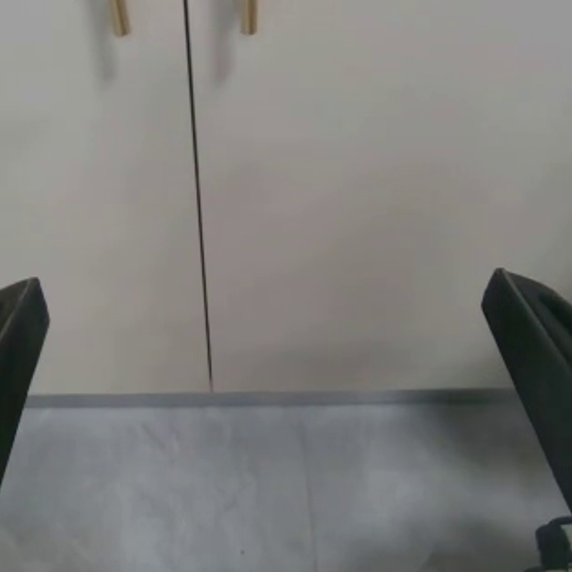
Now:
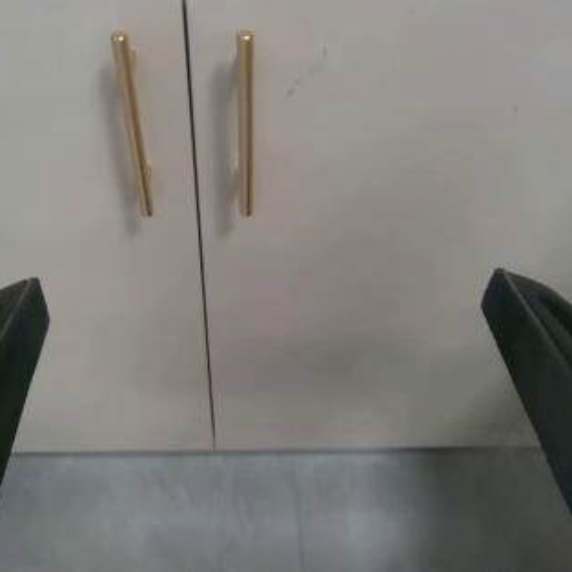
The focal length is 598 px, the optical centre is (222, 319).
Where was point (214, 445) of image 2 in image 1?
[211, 390]
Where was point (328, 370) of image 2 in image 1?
[344, 282]
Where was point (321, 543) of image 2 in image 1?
[333, 501]
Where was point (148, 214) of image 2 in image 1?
[122, 38]
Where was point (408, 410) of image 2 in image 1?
[436, 339]
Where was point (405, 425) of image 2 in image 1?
[430, 359]
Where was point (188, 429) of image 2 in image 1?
[180, 363]
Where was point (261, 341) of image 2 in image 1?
[265, 240]
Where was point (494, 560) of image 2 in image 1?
[531, 519]
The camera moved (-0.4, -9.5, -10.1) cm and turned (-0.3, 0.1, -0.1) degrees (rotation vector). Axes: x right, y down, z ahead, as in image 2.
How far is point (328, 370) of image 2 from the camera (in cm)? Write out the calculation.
In image 1: (344, 282)
Lens distortion: small
Without the rotation = (344, 282) rotated by (0.3, -0.1, 0.1) degrees = (343, 279)
Disparity in y = 279 − 370 = -91 px
Pixels from centre = 279 − 319 = -40 px
Depth = (focal length × move down − pixels from centre × move ahead) / disparity = (598 × (-9.5) − (-40) × (-10.1)) / (-91) = (-5681 − 404) / (-91) = -6085 / (-91) = 66.9 cm
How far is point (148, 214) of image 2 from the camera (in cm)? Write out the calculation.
In image 1: (122, 38)
Lens distortion: small
Without the rotation = (122, 38) rotated by (0.3, -0.1, 0.1) degrees = (121, 34)
Disparity in y = 34 − 214 = -180 px
Pixels from centre = 34 − 319 = -285 px
Depth = (focal length × move down − pixels from centre × move ahead) / disparity = (598 × (-9.5) − (-285) × (-10.1)) / (-180) = (-5681 − 2878.5) / (-180) = -8559.5 / (-180) = 47.6 cm
